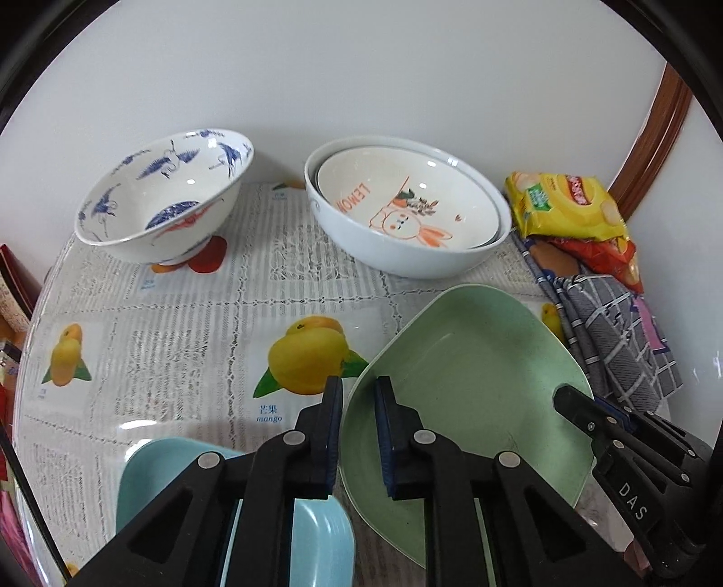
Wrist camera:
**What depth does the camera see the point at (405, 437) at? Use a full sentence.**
The z-distance from the camera to the point at (405, 437) is 77mm.

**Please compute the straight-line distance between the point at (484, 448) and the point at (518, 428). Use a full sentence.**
The point at (484, 448) and the point at (518, 428) are 28mm apart.

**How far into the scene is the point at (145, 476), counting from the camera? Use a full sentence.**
Looking through the camera, the point at (145, 476) is about 110mm away.

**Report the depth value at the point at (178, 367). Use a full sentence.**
The camera sees the point at (178, 367) at a depth of 172mm.

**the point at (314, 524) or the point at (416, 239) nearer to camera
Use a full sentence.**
In this photo, of the point at (314, 524) and the point at (416, 239), the one closer to the camera is the point at (314, 524).

